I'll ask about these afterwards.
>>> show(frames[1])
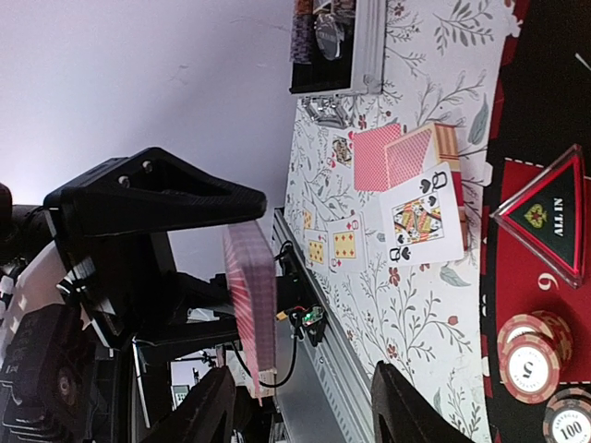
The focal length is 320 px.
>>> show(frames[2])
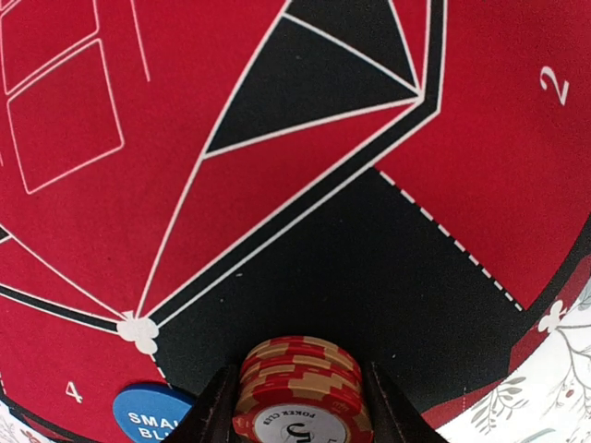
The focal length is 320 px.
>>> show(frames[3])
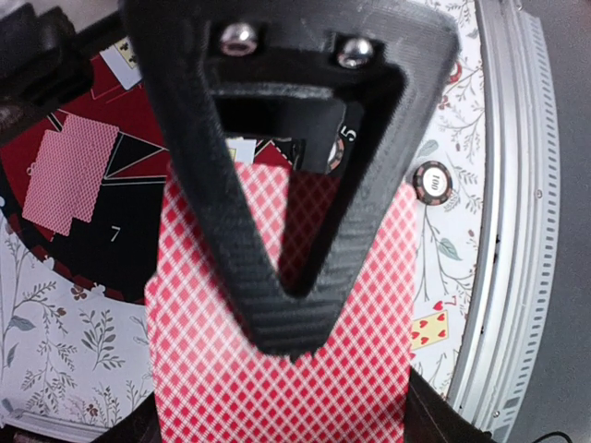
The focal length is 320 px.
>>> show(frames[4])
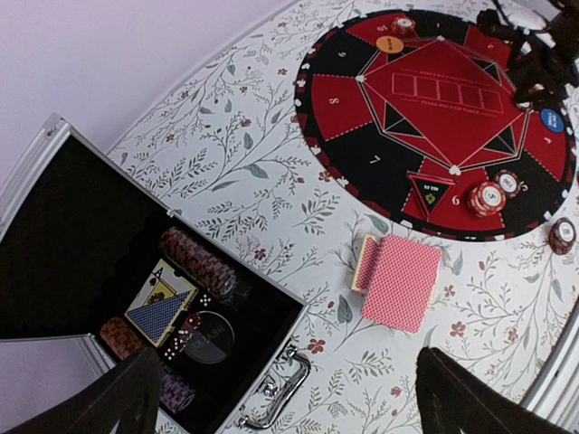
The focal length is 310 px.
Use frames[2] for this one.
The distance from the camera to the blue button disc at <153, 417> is 10 cm.
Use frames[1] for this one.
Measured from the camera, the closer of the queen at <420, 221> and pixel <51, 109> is the queen at <420, 221>.
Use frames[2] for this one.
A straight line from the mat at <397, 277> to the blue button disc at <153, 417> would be 10 cm long.
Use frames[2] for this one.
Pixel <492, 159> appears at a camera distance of 8 cm.
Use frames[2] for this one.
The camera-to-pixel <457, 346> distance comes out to 9 cm.
